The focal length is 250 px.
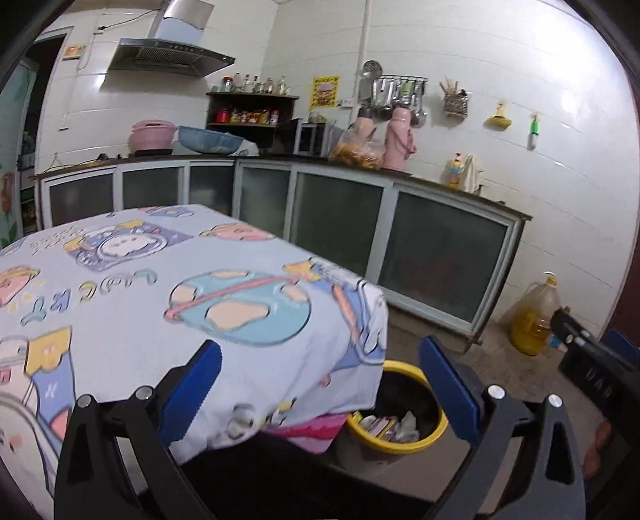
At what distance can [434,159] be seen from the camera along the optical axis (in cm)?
137.0

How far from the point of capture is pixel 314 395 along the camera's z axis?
316 mm

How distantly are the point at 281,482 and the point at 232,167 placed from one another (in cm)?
183.7

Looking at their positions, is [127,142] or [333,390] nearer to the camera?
[333,390]

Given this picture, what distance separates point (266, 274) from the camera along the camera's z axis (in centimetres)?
36.6

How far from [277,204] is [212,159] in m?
0.572

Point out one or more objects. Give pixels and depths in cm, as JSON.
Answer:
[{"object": "table", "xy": [132, 288], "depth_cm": 25.9}]

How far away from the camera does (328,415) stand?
0.388 metres

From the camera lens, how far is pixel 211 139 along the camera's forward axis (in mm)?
1347

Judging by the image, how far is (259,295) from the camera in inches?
11.94

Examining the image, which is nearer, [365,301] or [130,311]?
[130,311]

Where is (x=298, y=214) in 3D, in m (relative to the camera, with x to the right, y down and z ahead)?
(-0.131, -0.346, 1.410)

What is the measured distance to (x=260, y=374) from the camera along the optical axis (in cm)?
20.8

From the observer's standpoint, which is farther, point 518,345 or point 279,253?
point 518,345

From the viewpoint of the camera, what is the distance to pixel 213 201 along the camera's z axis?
63.20 inches

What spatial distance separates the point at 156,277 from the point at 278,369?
8.93 inches

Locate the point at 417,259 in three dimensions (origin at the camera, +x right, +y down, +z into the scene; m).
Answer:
(0.461, -0.070, 1.107)

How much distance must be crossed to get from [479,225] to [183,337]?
1.095 meters
